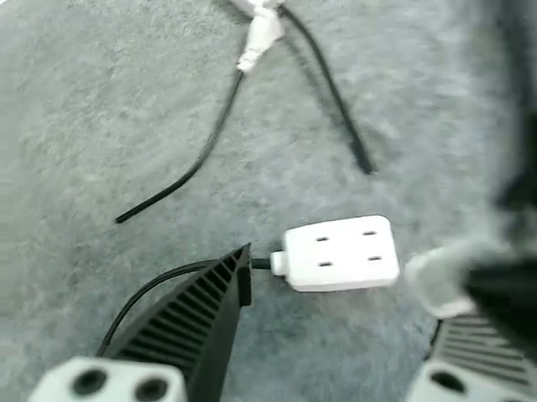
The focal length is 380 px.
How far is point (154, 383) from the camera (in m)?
0.076
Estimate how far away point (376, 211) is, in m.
0.193
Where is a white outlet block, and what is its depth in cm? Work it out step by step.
Pixel: (340, 254)
Endpoints: (271, 262), (395, 249)
Span in the image = sqrt((395 - 271)**2 + (262 - 249)**2) = 125 px
Real span ~ 5.8 cm
Depth = focal length * real span / span in the image = 380 * 5.8 / 125 = 17.6 cm
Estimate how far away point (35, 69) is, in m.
0.304
